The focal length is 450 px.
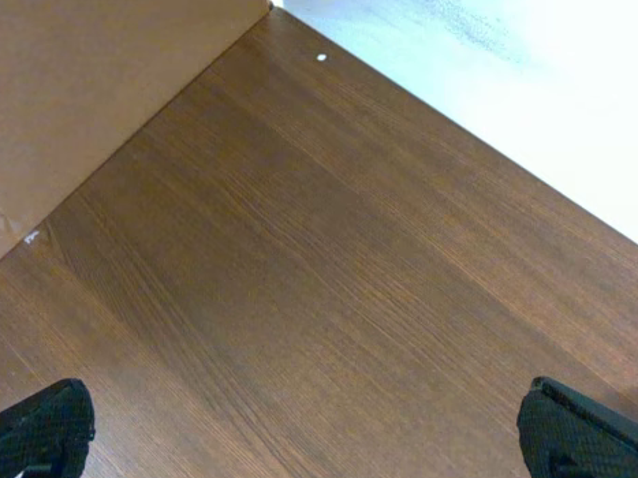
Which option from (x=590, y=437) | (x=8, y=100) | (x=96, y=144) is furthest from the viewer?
(x=96, y=144)

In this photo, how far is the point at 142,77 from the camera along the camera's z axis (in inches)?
19.65

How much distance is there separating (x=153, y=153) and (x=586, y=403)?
1.750 feet

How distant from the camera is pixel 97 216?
50.8cm

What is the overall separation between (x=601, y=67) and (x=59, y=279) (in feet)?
1.846

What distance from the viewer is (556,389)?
8.4 cm

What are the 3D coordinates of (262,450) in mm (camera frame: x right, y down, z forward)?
(-54, 204, 425)

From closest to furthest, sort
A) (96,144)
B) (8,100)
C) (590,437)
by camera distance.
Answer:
(590,437)
(8,100)
(96,144)

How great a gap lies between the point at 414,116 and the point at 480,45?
12.5 cm

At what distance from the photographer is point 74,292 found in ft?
1.575

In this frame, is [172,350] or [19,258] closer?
[172,350]

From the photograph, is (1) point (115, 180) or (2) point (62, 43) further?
(1) point (115, 180)

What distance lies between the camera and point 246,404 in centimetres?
43.9

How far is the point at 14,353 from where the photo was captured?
0.460m

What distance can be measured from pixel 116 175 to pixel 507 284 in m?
0.461

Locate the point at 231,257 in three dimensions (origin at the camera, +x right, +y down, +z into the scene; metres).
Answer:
(-0.096, 0.020, 0.488)

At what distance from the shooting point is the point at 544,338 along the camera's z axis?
453 mm

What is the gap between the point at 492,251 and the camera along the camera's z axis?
19.04 inches

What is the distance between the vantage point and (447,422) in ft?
1.409

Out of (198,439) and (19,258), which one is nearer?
(198,439)

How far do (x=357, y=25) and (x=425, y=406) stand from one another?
0.431 m

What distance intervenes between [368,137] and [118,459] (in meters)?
0.435

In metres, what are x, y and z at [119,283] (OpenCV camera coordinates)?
(-0.219, 0.049, 0.482)
